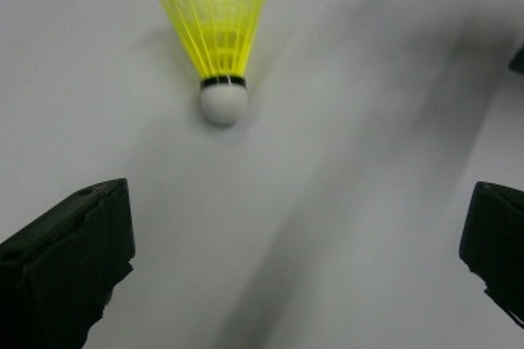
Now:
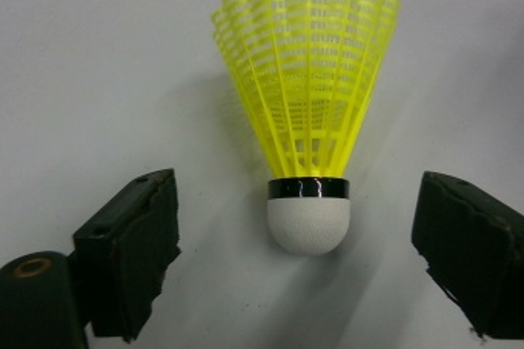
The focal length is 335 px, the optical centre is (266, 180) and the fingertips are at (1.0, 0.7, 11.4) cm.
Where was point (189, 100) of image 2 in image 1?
[150, 47]
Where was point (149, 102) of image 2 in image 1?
[124, 50]
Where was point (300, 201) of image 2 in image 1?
[216, 87]
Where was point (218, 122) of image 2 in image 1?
[171, 60]
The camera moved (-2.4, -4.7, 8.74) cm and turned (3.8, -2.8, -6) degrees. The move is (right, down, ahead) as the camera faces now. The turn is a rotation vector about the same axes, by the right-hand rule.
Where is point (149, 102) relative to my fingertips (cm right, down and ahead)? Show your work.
Match in image 1: (124, 50)
Lens distortion: small
Without the rotation = (124, 50) rotated by (-3.8, 2.8, 6) degrees = (159, 64)
Parallax in y = 64 - 102 = -38 px
Pixels from centre = 64 - 180 = -116 px
Depth = (focal length · move down - pixels from centre · move ahead) / parallax = (335 · (-4.7) - (-116) · 8.74) / (-38) = (-1574.5 - (-1013.84)) / (-38) = -560.66 / (-38) = 14.8 cm
Right of the camera = (x - centre x) · depth / focal length = (149 - 266) · 14.8 / 335 = -5.2 cm
Down from the camera = (y - centre y) · depth / focal length = (102 - 180) · 14.8 / 335 = -3.4 cm
From the fingertips = (right, down, depth) - fingertips = (-5.2, -3.4, 14.8) - (1.0, 0.7, 11.4) = (-6.2, -4.1, 3.4) cm
If I closed now, would that point be between the fingertips? no
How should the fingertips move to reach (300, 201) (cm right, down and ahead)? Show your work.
Match in image 1: (216, 87)
Lens distortion: small
Without the rotation = (216, 87) rotated by (-3.8, 2.8, 6) degrees = (242, 107)
Parallax in y = 107 - 201 = -94 px
Pixels from centre = 107 - 180 = -73 px
Depth = (focal length · move down - pixels from centre · move ahead) / parallax = (335 · (-4.7) - (-73) · 8.74) / (-94) = (-1574.5 - (-638.02)) / (-94) = -936.48 / (-94) = 10.0 cm
Right of the camera = (x - centre x) · depth / focal length = (300 - 266) · 10.0 / 335 = 1.0 cm
Down from the camera = (y - centre y) · depth / focal length = (201 - 180) · 10.0 / 335 = 0.6 cm
From the fingertips = (right, down, depth) - fingertips = (1.0, 0.6, 10.0) - (1.0, 0.7, 11.4) = (0.0, -0.1, -1.4) cm
If I closed now, would that point be between the fingertips? yes
